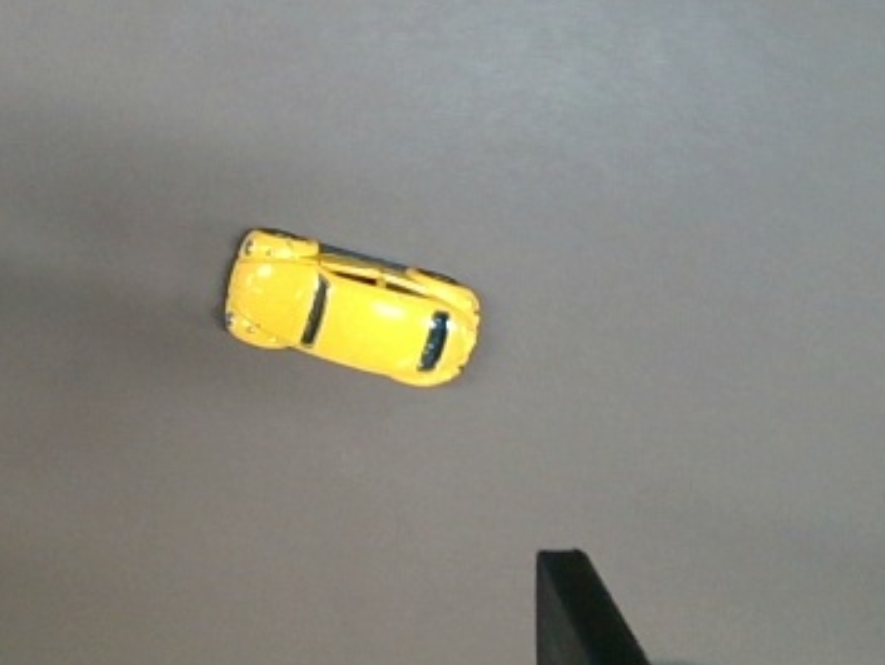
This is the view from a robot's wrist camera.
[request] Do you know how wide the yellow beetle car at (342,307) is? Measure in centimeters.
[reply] It's about 4.4 cm across.
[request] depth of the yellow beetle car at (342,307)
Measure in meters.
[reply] I'd estimate 0.375 m.
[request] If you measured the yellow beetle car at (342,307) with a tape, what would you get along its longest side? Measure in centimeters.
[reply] 10.1 cm.
